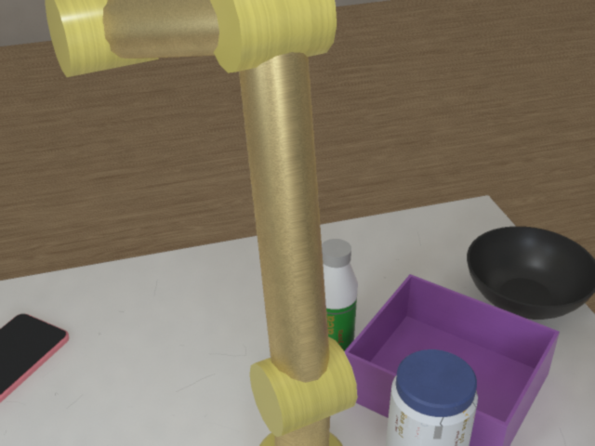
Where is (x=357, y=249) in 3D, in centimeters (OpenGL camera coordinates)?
(7.6, -3.3, -103.2)

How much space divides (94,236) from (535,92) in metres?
1.86

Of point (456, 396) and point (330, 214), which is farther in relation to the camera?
point (330, 214)

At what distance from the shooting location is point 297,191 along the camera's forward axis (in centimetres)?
57.5

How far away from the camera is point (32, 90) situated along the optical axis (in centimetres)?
327.8

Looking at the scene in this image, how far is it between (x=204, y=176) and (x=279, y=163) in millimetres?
2231

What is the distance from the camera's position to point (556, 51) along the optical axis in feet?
11.92

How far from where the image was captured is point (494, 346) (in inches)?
34.56

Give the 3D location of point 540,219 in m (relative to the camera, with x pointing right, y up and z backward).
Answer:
(0.766, 0.010, -2.578)

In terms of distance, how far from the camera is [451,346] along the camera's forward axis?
0.89 m

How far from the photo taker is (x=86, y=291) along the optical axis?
3.156 ft

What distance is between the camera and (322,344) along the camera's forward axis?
64.0 centimetres

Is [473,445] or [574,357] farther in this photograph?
[574,357]

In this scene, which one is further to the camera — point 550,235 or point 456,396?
point 550,235

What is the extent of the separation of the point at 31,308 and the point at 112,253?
1.50 metres

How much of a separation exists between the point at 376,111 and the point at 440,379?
8.351 ft

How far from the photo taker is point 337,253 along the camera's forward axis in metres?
0.79
